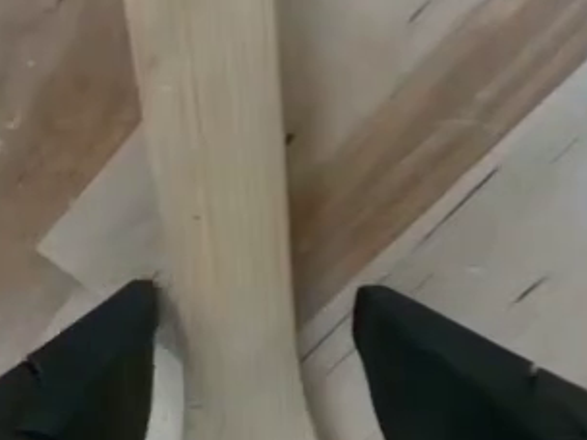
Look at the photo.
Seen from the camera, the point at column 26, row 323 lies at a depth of 9.9 centimetres.
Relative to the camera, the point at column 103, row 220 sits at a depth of 9.1 centimetres.
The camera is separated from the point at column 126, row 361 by 7.7 centimetres.
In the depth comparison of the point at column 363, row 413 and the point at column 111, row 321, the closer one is the point at column 111, row 321.
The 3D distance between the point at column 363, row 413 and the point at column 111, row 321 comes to 5.0 centimetres.
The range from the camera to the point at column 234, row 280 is 9.3 centimetres.
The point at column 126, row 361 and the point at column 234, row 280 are 2.2 centimetres apart.
